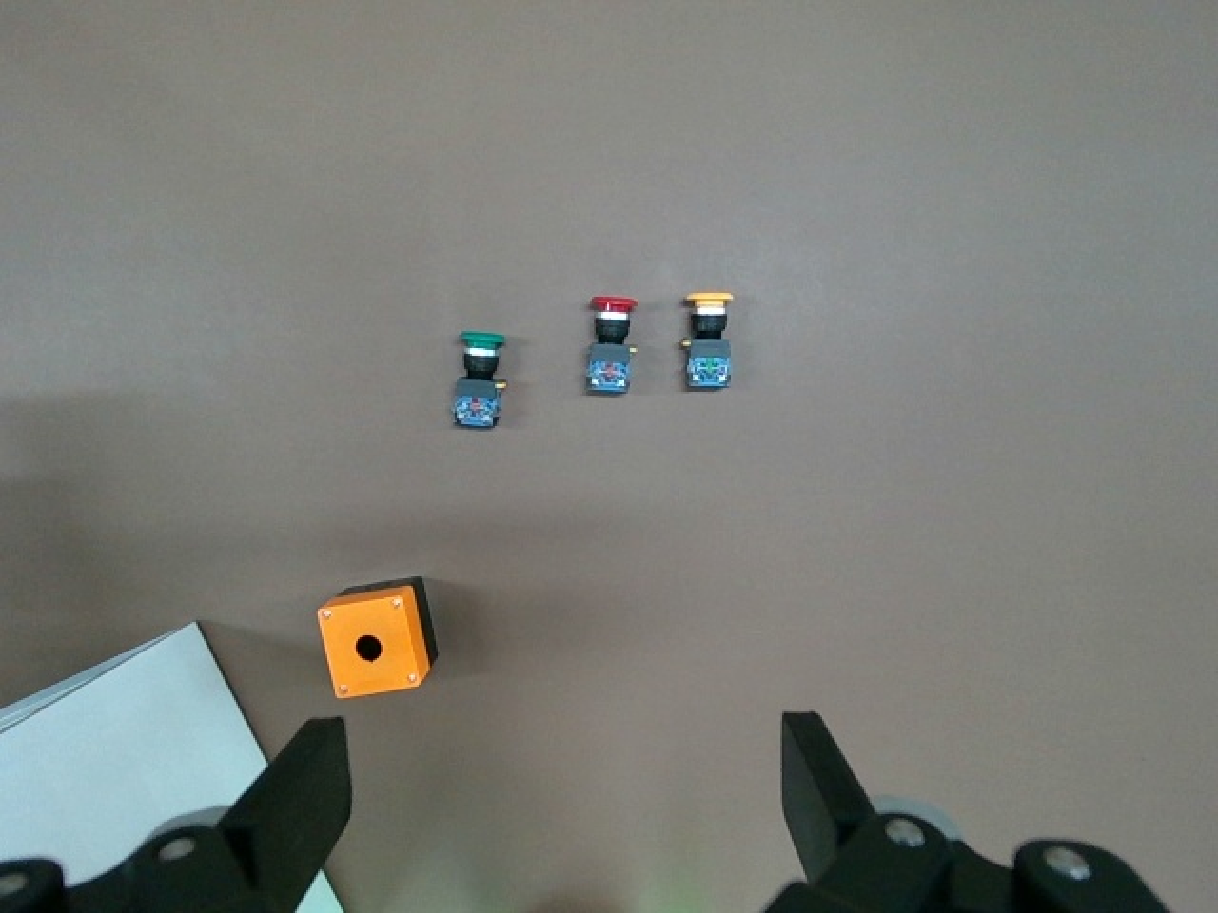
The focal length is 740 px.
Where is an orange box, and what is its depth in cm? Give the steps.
Location: (377, 638)
Endpoints: (323, 648), (430, 628)
Apparent size = √((430 − 323)² + (648 − 628)²) = 109 px
True size ≈ 8.7 cm
Depth = focal length × true size / apparent size = 740 × 8.7 / 109 = 59.1 cm
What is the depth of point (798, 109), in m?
0.609
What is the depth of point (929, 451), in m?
0.642
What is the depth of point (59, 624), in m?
0.667
